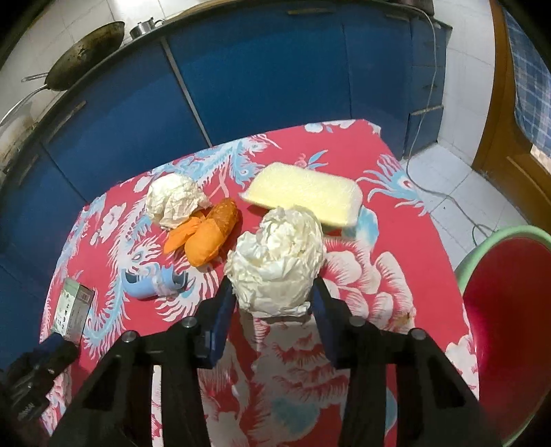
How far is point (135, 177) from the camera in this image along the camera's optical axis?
30.2cm

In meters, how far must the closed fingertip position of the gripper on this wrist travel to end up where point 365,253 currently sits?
0.064

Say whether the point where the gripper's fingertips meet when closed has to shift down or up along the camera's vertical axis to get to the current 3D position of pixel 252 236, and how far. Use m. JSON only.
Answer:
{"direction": "up", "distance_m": 0.032}

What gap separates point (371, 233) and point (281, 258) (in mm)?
78

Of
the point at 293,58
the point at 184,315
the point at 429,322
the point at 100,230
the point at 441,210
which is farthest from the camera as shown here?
the point at 441,210

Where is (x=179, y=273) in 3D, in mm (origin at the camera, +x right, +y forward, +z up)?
(-79, 162, -38)

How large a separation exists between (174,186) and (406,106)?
96.9 centimetres

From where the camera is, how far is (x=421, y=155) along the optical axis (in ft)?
3.044

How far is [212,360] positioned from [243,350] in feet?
0.186

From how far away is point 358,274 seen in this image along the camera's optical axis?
0.415 feet

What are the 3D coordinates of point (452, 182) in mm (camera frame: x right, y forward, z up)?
(918, 780, 234)

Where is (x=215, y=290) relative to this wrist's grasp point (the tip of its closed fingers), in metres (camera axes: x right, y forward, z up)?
(-0.044, 0.016, -0.009)

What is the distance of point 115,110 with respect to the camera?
12.49 inches

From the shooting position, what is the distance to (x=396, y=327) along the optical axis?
3.91 inches

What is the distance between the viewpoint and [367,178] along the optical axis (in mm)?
173

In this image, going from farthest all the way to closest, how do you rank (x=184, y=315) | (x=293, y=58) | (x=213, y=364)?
(x=293, y=58) → (x=184, y=315) → (x=213, y=364)

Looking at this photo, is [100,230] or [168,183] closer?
[168,183]

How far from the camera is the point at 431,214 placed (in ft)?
2.371

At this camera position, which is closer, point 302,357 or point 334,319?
point 334,319

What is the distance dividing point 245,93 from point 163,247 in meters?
0.433

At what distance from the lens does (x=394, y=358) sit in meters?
0.061

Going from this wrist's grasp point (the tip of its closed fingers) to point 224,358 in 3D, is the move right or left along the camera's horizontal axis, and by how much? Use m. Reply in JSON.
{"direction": "left", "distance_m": 0.033}

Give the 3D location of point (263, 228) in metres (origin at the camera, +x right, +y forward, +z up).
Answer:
(-0.006, 0.114, 0.000)

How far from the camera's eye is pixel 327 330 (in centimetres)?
7.9

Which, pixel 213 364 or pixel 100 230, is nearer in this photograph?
pixel 213 364

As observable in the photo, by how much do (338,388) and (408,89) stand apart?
1001 mm

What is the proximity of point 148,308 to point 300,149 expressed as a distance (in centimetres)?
22.0
